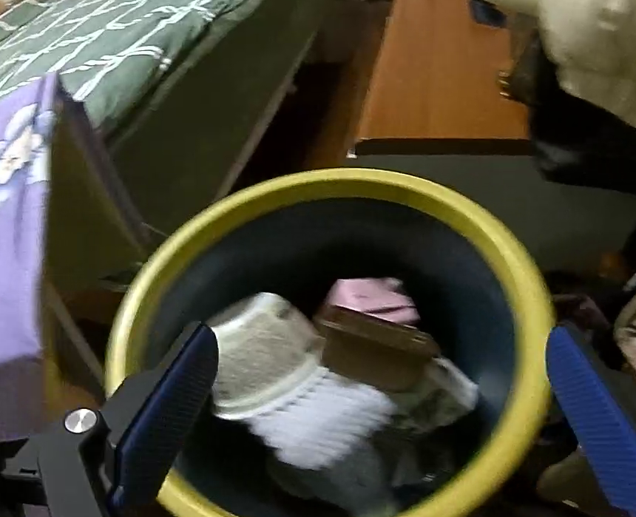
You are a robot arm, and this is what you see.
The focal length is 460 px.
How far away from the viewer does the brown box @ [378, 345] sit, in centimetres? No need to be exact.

Maybe 25 centimetres.

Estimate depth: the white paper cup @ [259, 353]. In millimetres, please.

Estimated at 267 millimetres.

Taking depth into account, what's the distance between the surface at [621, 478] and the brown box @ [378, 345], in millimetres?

My estimate is 193 millimetres.

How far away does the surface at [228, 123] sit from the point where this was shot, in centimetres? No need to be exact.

Roughly 110 centimetres.

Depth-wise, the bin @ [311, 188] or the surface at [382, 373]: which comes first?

Going with the surface at [382, 373].

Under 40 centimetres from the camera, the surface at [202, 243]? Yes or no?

yes

